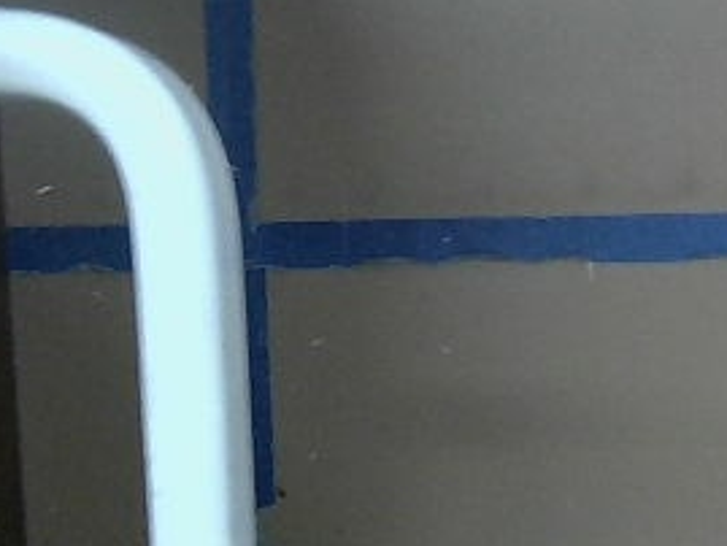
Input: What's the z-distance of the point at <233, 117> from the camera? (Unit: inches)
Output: 10.3
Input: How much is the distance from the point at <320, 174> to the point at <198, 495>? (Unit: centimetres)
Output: 14.1
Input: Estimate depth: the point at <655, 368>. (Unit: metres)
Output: 0.249
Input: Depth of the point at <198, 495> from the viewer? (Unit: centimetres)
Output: 12.5
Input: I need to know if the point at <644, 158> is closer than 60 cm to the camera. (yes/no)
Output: Yes.
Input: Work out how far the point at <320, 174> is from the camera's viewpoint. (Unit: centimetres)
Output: 25.9
